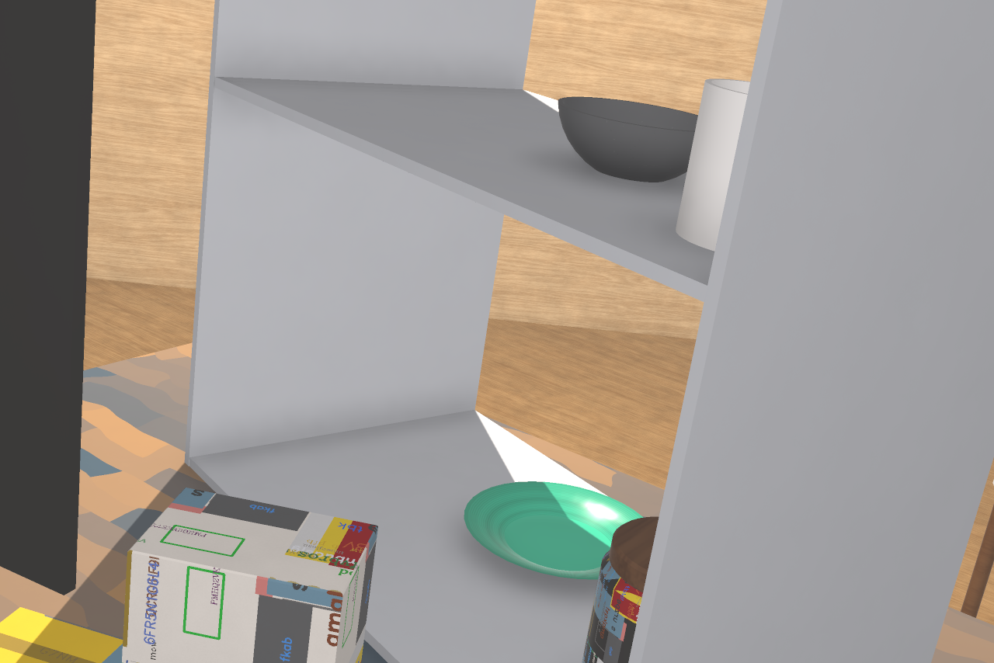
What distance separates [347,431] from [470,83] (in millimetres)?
328

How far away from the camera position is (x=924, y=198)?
0.603m

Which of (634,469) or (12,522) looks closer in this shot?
(12,522)

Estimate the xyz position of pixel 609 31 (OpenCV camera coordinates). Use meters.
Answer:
(0.350, -0.930, 3.720)

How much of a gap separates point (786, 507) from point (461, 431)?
20.93 inches

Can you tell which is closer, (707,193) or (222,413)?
(707,193)

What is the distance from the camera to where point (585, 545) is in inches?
36.96

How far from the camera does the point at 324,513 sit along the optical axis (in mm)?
935

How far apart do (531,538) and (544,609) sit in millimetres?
95

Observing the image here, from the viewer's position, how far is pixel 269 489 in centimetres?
95.9

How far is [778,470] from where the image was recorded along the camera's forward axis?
606mm

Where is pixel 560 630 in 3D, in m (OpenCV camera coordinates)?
(0.044, 0.206, 0.828)

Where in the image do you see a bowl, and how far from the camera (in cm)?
[627,140], 70.9 cm

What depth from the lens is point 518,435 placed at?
3.782 ft

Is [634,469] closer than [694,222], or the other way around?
[694,222]

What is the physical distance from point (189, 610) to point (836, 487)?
1.121 feet

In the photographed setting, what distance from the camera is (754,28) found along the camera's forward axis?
12.361 feet

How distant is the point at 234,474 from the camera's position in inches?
38.37
